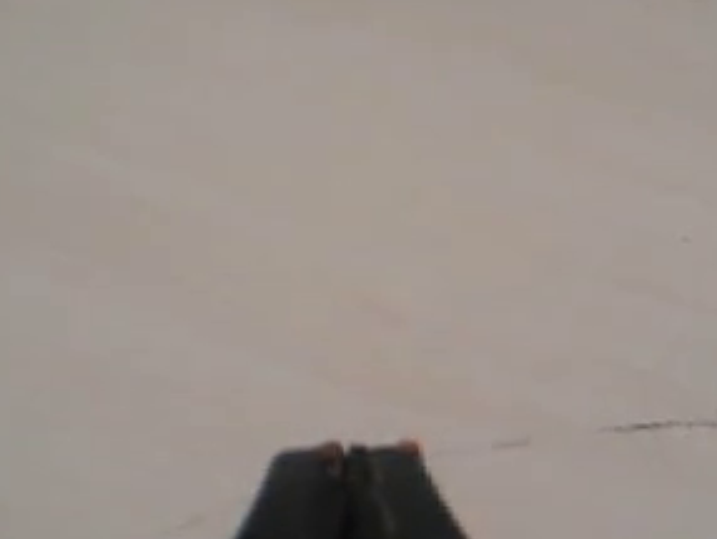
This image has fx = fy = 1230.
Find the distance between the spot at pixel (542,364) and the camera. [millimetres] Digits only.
411
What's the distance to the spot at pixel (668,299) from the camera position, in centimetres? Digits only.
45.1
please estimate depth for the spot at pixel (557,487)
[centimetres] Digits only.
37.0
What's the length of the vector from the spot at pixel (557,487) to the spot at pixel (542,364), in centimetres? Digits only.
5.3
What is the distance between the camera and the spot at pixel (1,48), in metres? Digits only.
0.508
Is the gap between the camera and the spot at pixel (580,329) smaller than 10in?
no
